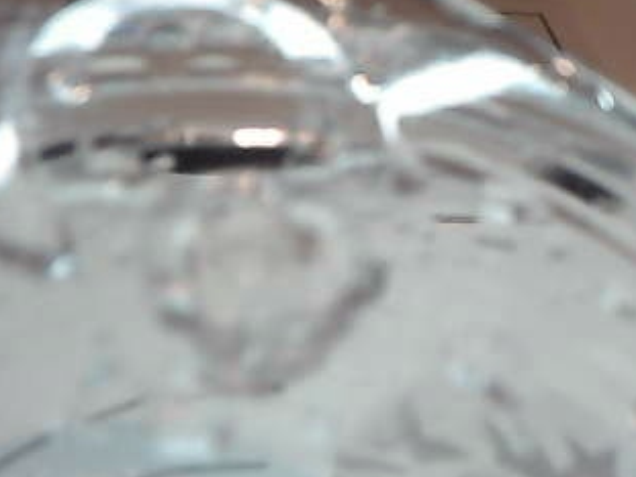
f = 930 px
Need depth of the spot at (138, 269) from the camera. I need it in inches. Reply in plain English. From where the picture was taken, the spot at (138, 269) is about 8.3 in away.
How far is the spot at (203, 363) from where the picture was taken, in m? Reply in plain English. The spot at (203, 363) is at a depth of 0.197 m.
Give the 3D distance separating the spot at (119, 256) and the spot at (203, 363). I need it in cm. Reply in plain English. Measured in 3D, the distance from the spot at (119, 256) to the spot at (203, 363) is 3.4 cm.
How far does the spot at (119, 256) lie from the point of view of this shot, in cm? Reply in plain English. The camera is separated from the spot at (119, 256) by 21.4 cm.
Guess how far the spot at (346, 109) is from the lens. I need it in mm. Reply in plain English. The range from the camera to the spot at (346, 109) is 260 mm.
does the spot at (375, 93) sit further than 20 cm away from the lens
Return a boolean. True
